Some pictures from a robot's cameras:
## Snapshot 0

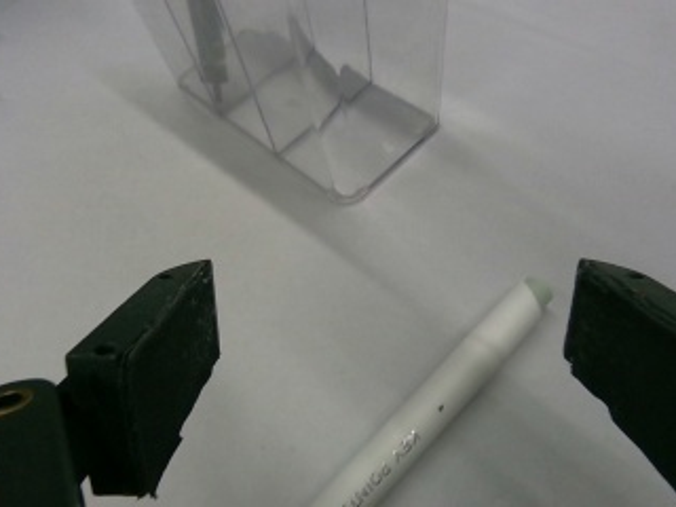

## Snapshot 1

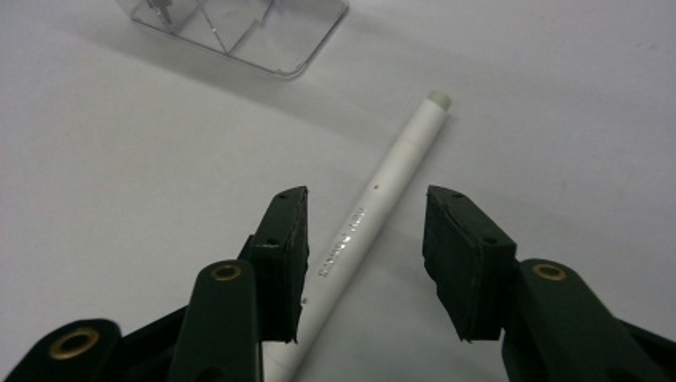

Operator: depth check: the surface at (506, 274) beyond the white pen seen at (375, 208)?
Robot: No.
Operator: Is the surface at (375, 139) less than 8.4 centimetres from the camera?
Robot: No.
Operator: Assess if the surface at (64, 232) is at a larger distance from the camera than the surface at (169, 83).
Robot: No.
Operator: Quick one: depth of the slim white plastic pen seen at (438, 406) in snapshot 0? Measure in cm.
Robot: Approximately 13.5 centimetres.
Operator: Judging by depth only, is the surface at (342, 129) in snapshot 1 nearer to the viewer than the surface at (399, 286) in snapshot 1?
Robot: No.
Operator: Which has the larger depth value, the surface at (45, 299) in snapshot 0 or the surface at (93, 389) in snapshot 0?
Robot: The surface at (45, 299) in snapshot 0.
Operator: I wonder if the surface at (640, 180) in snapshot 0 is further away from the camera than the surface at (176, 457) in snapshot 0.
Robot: Yes.
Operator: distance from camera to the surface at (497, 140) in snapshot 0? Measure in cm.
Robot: Approximately 18.7 centimetres.
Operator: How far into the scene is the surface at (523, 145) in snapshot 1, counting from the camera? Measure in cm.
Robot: Approximately 14.1 centimetres.
